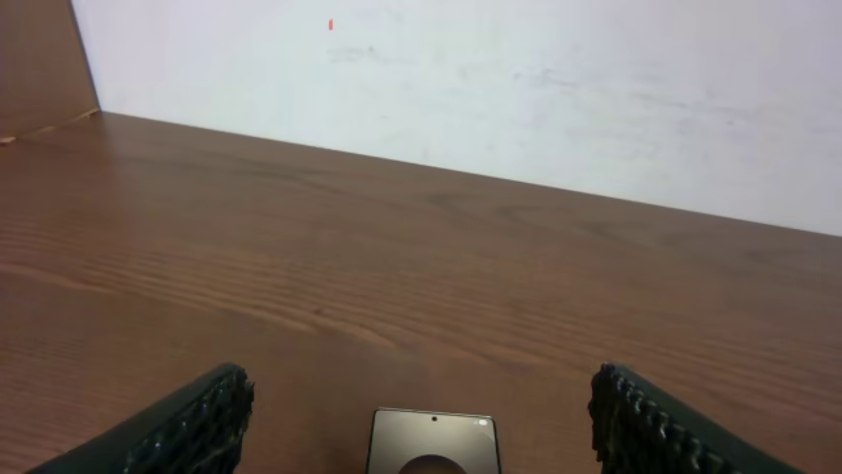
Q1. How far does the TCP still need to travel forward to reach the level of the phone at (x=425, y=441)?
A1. about 99 millimeters

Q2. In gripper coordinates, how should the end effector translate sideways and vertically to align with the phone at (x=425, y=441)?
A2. 1 millimeter right, 143 millimeters down

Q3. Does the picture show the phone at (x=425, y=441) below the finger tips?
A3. yes

